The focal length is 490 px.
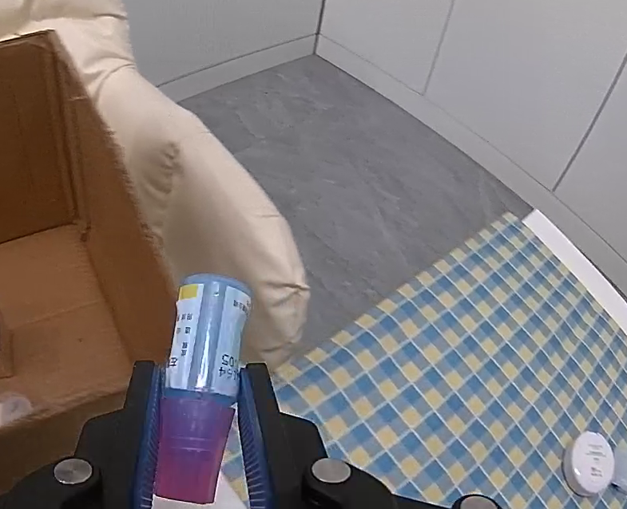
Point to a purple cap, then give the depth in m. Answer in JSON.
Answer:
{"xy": [193, 449], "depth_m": 0.107}

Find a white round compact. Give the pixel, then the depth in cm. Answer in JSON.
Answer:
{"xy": [589, 462], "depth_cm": 34.8}

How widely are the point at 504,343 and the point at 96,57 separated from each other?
19.53 inches

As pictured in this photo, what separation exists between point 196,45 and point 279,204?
50.1 cm

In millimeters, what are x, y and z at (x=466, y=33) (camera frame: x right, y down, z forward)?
(438, -574, 1180)

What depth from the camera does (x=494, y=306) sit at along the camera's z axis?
448 mm

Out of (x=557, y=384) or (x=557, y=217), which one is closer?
(x=557, y=384)

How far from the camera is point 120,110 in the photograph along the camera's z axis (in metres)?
0.439

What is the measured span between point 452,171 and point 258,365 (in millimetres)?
1296

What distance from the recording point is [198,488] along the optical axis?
0.353 ft

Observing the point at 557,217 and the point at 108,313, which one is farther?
the point at 557,217

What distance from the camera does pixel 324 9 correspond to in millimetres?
1463

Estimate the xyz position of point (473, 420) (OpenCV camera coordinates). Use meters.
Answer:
(0.135, 0.131, 0.370)

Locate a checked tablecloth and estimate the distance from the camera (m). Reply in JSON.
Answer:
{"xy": [509, 338], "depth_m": 0.429}

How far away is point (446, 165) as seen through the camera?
4.366 feet

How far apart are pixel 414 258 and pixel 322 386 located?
0.778m

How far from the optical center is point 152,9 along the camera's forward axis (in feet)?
3.316

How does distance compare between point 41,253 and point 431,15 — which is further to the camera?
point 431,15

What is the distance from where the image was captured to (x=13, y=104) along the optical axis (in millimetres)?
309

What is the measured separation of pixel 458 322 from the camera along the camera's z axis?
1.402 ft
